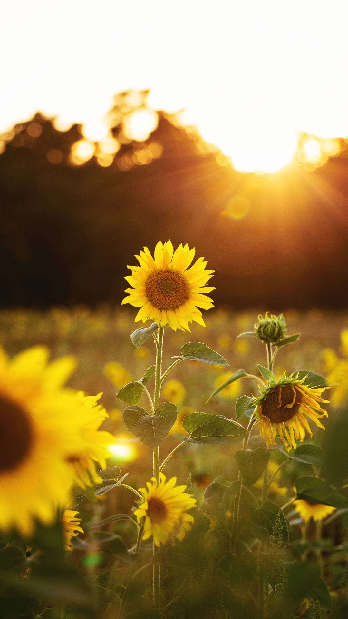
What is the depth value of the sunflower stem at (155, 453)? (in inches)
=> 40.1
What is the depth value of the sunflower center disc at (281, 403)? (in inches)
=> 40.8
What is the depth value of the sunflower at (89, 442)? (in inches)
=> 30.8
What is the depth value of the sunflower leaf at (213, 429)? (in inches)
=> 39.5
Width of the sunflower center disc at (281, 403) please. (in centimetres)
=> 7.1
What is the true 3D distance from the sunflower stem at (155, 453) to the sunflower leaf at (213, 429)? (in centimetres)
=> 10.4
